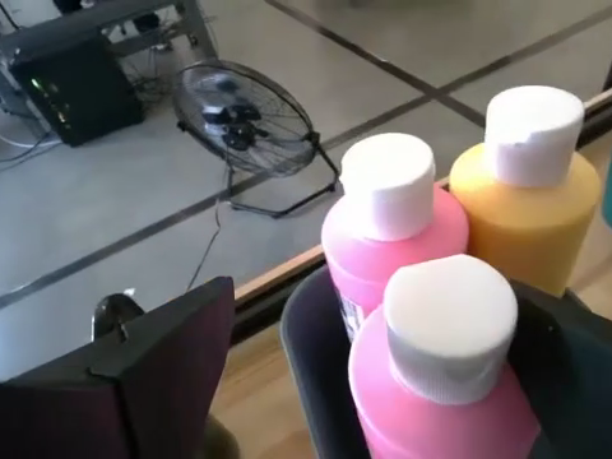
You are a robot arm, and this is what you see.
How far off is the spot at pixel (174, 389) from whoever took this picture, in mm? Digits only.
76
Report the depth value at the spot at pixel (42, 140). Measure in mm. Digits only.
2584
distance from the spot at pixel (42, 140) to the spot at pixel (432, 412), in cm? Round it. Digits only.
303
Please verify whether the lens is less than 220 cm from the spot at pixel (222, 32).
No.
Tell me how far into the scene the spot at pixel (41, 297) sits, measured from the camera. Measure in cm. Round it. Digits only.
162
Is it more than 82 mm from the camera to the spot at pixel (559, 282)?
Yes.
